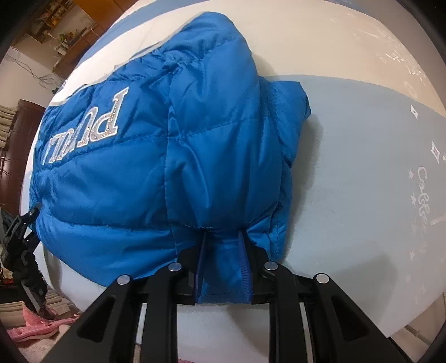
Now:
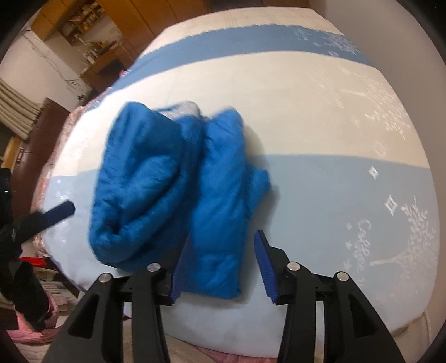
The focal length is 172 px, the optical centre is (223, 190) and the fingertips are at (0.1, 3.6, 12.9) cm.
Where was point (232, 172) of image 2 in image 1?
[238, 77]
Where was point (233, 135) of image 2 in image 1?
[224, 31]
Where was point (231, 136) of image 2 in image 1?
[219, 33]
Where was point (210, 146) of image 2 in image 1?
[187, 55]
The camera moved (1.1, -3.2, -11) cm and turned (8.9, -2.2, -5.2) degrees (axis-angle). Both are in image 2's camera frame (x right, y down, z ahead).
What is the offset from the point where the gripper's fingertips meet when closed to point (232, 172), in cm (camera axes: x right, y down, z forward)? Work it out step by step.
Same point in image 1: (238, 77)
Lens distortion: too large to triangulate
Depth by eye ≈ 20.7 cm
Right of the camera = (x - centre x) × depth / focal length = (232 - 223) × 20.7 / 172 = 1.1 cm
Down from the camera = (y - centre y) × depth / focal length = (172 - 190) × 20.7 / 172 = -2.2 cm
Offset = (right, down, depth) - fingertips = (1.1, -2.2, 20.7) - (0.1, 3.6, 12.9) = (1.0, -5.8, 7.8) cm
Would the fingertips close on that exact spot? no
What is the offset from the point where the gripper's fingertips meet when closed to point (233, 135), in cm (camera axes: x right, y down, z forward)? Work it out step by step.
Same point in image 1: (224, 31)
Lens distortion: too large to triangulate
Depth by eye ≈ 22.2 cm
Right of the camera ≈ 1.4 cm
Down from the camera ≈ -7.3 cm
Offset = (right, down, depth) - fingertips = (1.4, -7.3, 22.2) - (0.1, 3.6, 12.9) = (1.3, -10.9, 9.3) cm
Would the fingertips close on that exact spot? no
